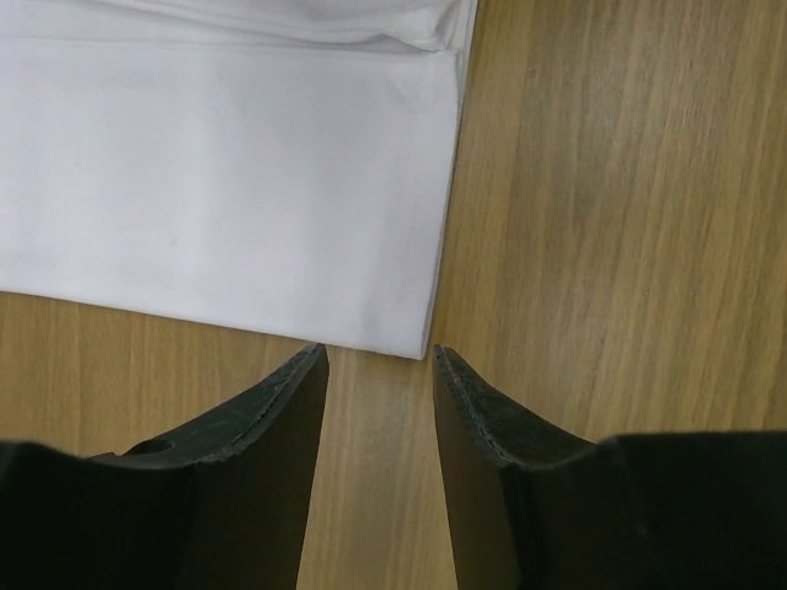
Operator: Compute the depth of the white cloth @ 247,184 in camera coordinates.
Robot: 208 millimeters
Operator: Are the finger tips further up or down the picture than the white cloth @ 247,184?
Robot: down
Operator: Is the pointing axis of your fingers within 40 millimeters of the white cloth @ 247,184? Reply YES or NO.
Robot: NO
